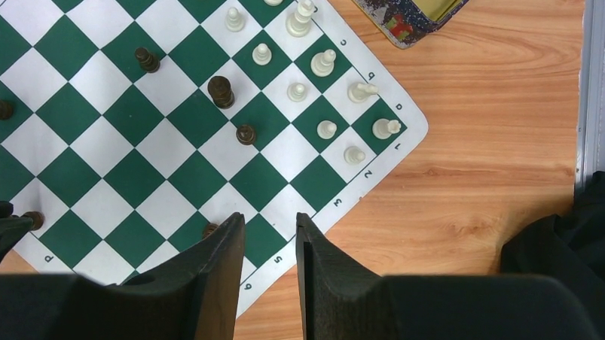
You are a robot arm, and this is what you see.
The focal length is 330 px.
Does the small dark brown pawn seen at (146, 58) appear on the left or right relative to the tool tip?
Left
What forward distance along the gripper's axis separates the fingertips from the board seen at (115, 154)? Roughly is fine.
~11 centimeters
Should the end effector go left or right so it's aligned with the board seen at (115, 154)?
Left
How deep is the small dark brown pawn seen at (146, 58) relative to the fingertips, in the gripper's pointing direction? Roughly is fine.
~15 centimeters
